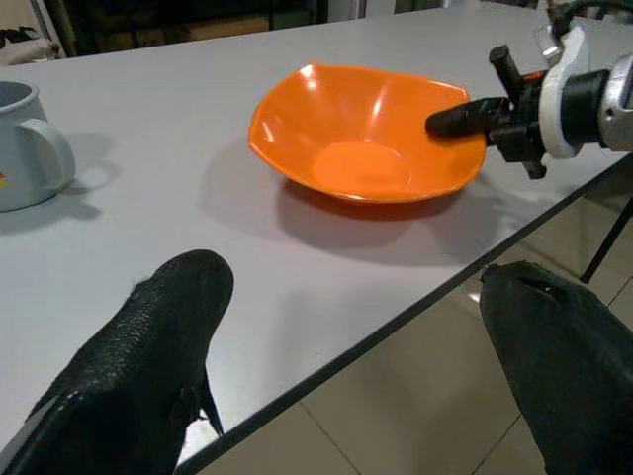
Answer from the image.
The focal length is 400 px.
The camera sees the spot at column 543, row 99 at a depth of 10.3 in.
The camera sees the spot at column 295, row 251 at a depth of 11.5 in.
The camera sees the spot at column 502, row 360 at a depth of 3.5 in.
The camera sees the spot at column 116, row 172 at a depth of 14.2 in.
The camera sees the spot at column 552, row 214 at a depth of 14.2 in.
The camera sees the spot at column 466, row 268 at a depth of 11.5 in.
